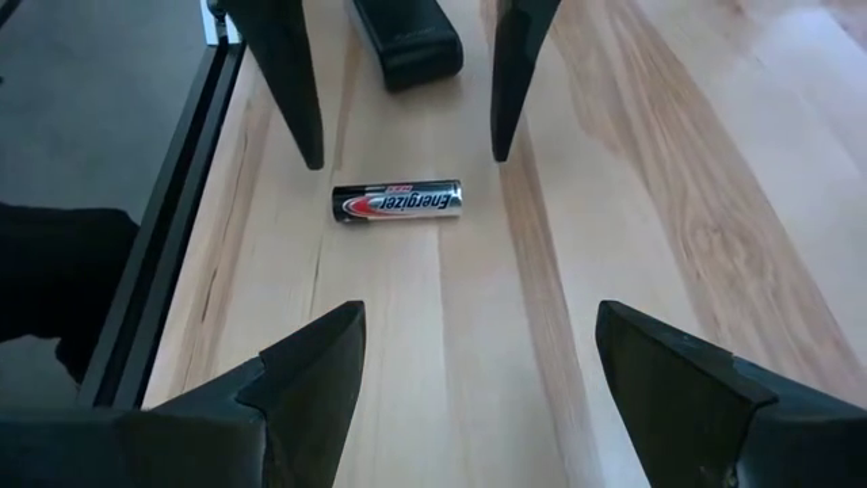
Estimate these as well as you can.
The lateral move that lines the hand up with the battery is 0.017 meters left.
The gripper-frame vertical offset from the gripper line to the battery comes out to 0.013 meters up.
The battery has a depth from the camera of 0.171 meters.
